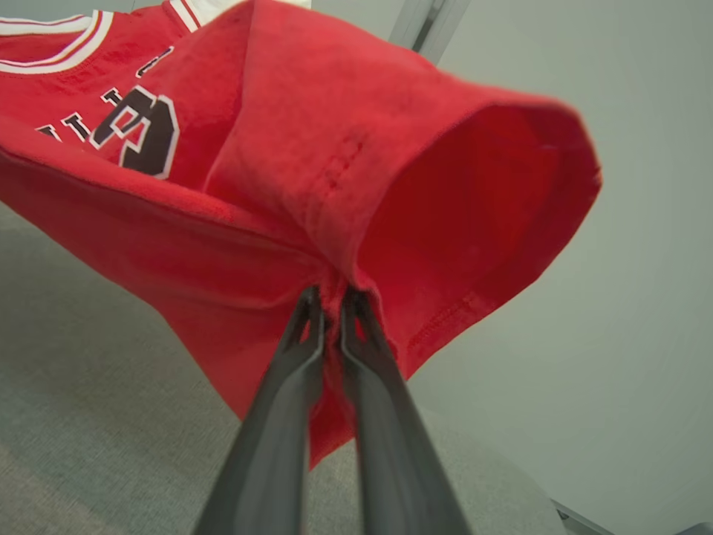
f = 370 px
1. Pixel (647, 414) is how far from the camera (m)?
0.585 m
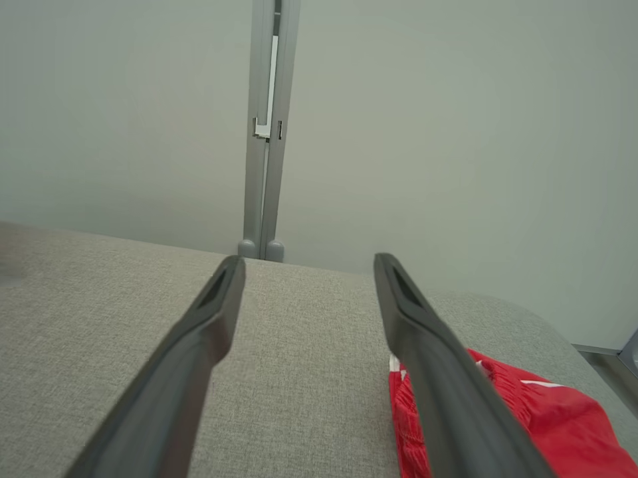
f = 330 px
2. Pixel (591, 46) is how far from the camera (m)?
0.473 m
